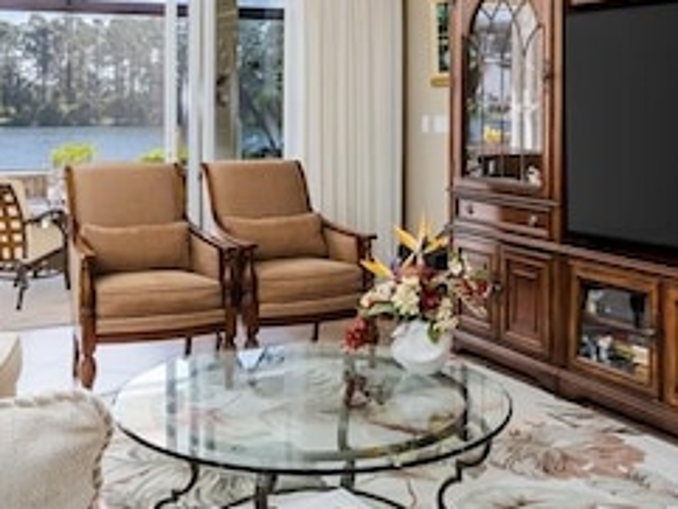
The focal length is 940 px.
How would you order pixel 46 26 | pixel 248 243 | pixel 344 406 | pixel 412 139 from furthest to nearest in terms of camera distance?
1. pixel 46 26
2. pixel 412 139
3. pixel 248 243
4. pixel 344 406

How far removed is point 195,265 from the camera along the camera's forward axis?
15.2ft

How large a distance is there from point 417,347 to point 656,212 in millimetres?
1362

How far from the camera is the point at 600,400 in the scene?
388cm

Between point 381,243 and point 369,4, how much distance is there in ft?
4.86

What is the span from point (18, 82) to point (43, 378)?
216 inches

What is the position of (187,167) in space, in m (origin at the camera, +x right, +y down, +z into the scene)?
(-0.89, -0.52, 5.44)

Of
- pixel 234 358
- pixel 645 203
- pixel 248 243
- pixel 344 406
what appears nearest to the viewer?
pixel 344 406

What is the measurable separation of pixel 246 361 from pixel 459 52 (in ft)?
7.51

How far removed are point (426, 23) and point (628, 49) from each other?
212 centimetres

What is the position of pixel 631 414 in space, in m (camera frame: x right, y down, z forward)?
(1.14, 0.62, 3.75)

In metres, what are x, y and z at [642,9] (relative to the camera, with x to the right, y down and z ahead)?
(1.20, -0.97, 3.63)

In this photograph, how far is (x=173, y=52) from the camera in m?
5.31

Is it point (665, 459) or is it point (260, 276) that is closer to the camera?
point (665, 459)

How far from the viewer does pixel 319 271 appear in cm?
471

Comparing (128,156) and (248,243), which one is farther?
(128,156)

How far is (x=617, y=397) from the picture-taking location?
12.4 feet

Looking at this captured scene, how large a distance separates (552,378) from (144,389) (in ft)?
6.62

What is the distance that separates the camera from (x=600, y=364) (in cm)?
389

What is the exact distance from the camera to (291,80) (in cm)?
556

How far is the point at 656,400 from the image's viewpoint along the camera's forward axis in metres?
3.59

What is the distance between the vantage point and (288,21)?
549 cm
